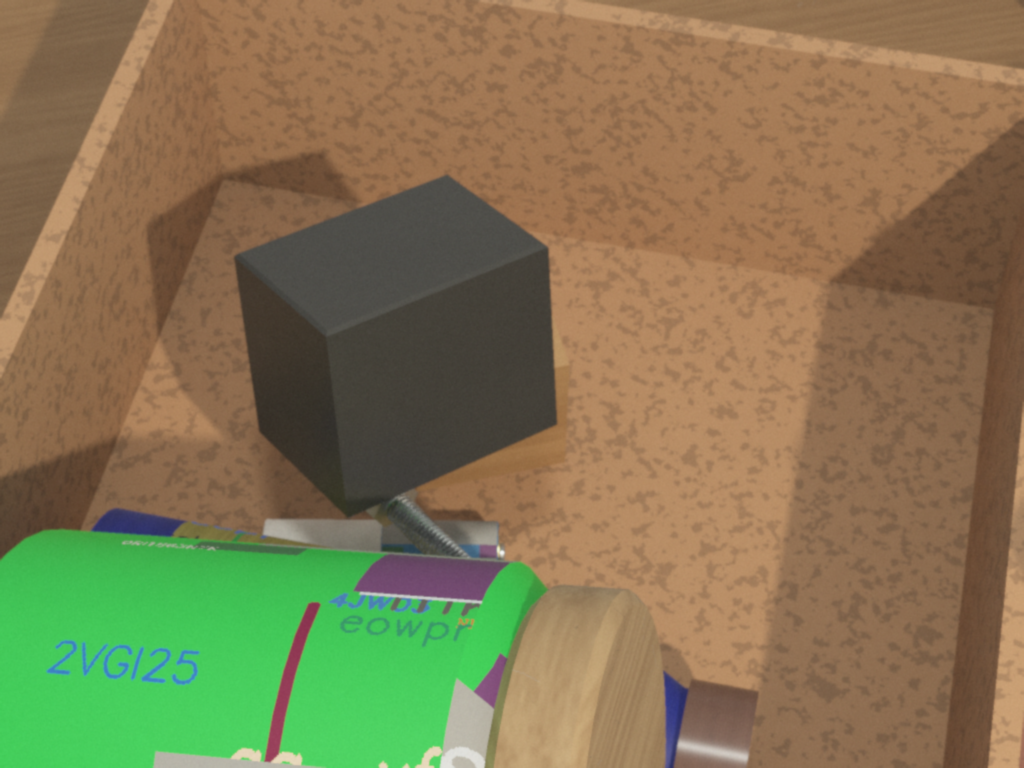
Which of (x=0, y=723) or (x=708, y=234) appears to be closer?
(x=0, y=723)

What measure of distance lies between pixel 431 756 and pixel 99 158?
0.611 feet

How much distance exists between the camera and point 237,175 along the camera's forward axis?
1.814 ft

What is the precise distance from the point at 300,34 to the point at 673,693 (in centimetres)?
18.2

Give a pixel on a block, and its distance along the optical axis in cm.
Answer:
[399, 341], 40.6 cm

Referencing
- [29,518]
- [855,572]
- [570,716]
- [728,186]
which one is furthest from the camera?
[728,186]

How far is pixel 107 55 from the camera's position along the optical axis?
0.589m

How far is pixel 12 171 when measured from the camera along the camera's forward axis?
1.847ft

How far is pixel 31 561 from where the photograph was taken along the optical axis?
0.358 m

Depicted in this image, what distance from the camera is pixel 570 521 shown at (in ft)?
1.617

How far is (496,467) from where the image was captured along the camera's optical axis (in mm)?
498

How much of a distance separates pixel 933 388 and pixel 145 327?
181mm

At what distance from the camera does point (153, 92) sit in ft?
1.599

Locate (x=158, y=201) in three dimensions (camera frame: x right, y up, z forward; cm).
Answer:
(-8.0, 4.1, 50.5)

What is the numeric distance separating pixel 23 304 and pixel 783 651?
17.2 centimetres

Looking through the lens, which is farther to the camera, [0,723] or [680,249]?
[680,249]

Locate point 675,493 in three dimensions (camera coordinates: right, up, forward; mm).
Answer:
(36, -24, 498)

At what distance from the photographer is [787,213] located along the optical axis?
0.521m
